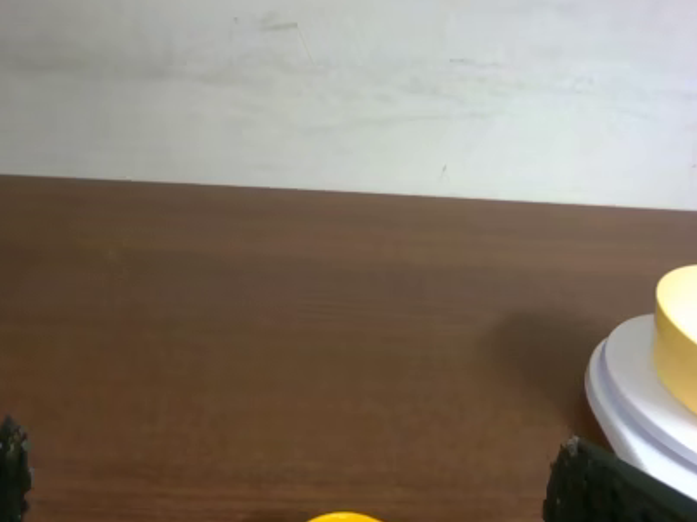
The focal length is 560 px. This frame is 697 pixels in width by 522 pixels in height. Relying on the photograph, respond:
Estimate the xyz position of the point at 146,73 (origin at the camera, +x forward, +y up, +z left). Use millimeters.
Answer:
(553, 190, 205)

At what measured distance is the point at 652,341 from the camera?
333 mm

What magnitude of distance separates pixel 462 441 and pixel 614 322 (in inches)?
7.70

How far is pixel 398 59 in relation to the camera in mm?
562

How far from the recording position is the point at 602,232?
0.593 meters

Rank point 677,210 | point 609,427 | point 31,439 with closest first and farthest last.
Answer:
point 31,439, point 609,427, point 677,210

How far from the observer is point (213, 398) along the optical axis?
339 millimetres

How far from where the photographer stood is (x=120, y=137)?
584 mm

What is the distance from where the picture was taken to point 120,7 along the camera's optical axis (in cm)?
52.2

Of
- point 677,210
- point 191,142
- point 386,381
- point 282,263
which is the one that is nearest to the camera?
point 386,381

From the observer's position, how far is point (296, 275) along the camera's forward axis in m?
0.469

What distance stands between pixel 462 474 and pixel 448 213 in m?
0.337

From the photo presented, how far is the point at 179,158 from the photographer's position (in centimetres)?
59.8

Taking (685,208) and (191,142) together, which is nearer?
(191,142)

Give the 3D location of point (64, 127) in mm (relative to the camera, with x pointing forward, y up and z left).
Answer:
(574, 143, 303)

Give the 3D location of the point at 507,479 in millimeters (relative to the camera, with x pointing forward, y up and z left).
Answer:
(309, -118, -85)

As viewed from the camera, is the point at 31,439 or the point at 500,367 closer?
the point at 31,439

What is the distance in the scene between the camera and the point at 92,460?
290 mm

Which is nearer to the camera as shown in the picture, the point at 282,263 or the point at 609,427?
the point at 609,427

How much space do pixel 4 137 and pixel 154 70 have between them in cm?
18.8

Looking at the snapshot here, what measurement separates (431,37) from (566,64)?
13.8cm

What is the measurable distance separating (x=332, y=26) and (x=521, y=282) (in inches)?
11.70

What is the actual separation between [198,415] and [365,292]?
180 millimetres
